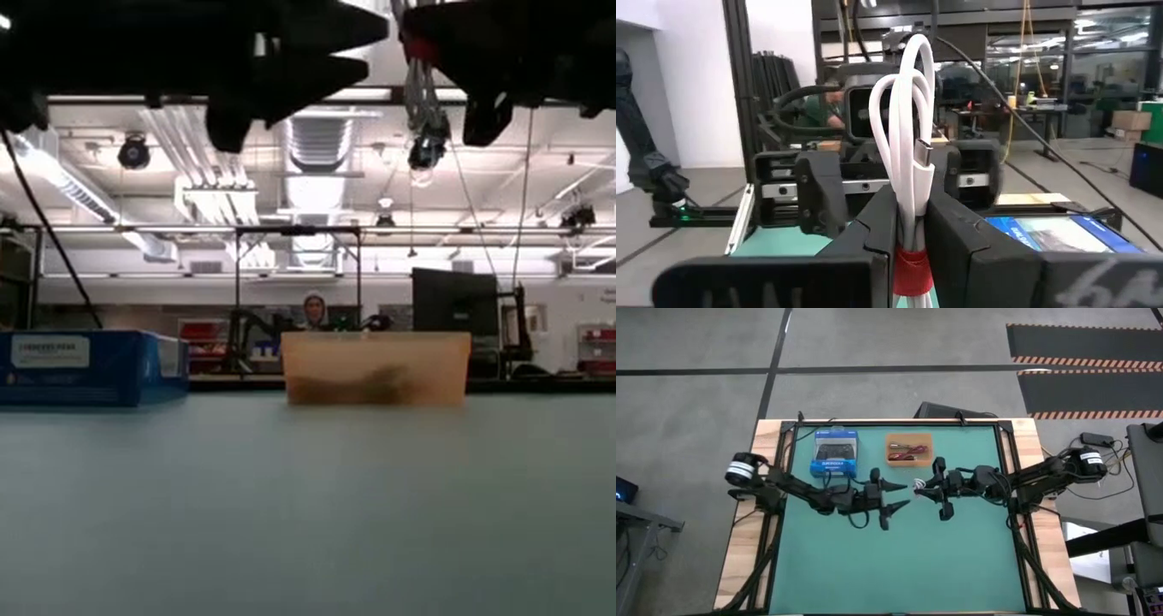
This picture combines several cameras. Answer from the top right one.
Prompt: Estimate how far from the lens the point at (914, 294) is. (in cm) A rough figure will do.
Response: ~10cm

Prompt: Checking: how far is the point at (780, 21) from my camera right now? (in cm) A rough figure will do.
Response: ~379cm

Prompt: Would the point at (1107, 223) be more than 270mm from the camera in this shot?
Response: yep

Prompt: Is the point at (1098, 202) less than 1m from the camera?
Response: nope

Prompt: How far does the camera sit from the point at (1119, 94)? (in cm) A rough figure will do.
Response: ~413cm

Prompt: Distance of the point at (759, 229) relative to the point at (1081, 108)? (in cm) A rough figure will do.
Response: ~491cm

